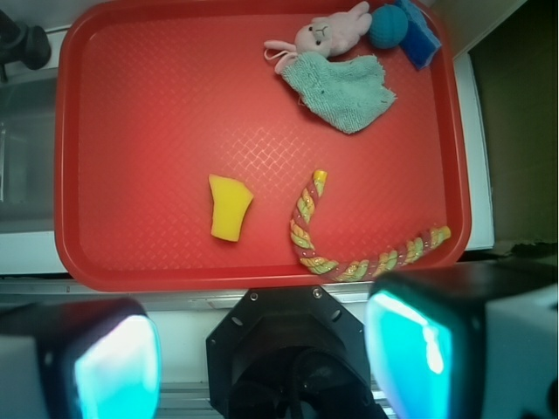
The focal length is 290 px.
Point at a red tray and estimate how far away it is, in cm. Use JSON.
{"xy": [132, 132], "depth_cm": 28.7}
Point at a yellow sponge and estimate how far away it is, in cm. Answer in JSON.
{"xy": [231, 207], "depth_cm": 27.6}
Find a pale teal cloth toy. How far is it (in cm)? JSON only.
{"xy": [346, 92], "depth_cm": 26.7}
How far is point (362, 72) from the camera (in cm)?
27.3
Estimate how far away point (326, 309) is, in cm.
26.0
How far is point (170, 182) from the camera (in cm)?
28.5
